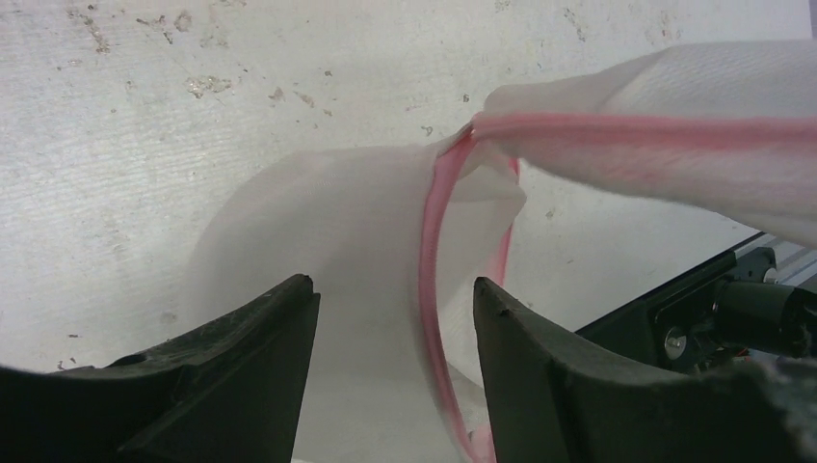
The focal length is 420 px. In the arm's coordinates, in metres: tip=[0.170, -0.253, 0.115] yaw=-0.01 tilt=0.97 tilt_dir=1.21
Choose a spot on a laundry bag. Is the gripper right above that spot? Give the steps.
Laundry bag: at (382, 241)
Where the gripper would land: (320, 265)
Gap right in the picture ≈ 0.038 m
Gap up in the picture ≈ 0.014 m
Picture right, in the arm's axes = (cos(yaw), sin(yaw)) = (cos(-0.01), sin(-0.01)) = (1.000, -0.010)
Picture up, in the arm's axes = (-sin(yaw), cos(yaw)) = (0.010, 1.000)
Move = gap right × picture right + gap up × picture up = 0.038 × (1.000, -0.010) + 0.014 × (0.010, 1.000) = (0.038, 0.014) m
Goal = tip + move = (0.170, -0.253) + (0.038, 0.014) = (0.208, -0.239) m
Length of the move = √(0.038² + 0.014²) = 0.040 m
Lined up (within 0.02 m)? 0.040 ≥ 0.02, so no
